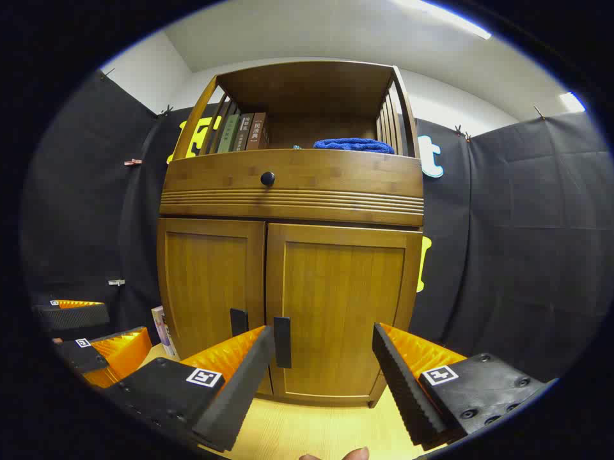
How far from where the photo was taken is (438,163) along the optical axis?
88.5cm

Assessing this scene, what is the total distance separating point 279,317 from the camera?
32.7cm

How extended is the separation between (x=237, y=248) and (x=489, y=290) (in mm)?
1104

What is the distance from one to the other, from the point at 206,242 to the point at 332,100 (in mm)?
687

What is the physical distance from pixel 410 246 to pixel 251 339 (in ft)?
0.991

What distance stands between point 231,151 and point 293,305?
54.0cm

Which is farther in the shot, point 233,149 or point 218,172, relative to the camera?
point 233,149

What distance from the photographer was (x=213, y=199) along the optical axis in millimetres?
364

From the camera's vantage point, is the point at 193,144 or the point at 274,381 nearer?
the point at 274,381

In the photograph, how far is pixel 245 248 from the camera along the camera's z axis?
354mm

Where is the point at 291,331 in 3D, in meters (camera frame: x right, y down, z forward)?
(-0.033, 0.219, 0.343)

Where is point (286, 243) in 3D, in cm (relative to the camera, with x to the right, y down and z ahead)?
(-3.4, 2.5, 34.6)

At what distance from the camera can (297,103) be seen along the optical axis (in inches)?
25.37

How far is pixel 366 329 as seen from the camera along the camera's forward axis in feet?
1.071

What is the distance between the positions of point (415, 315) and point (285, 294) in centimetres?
90.2

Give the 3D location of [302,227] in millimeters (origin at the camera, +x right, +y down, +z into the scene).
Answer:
(-7, -5, 343)

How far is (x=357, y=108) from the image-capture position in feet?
2.142

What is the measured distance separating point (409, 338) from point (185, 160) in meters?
0.508

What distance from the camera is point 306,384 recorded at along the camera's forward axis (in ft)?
1.117

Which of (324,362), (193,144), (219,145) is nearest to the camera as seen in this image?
(324,362)

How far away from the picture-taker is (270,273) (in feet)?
1.140

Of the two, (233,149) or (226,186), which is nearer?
(226,186)

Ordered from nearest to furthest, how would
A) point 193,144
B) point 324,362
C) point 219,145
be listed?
point 324,362 < point 219,145 < point 193,144
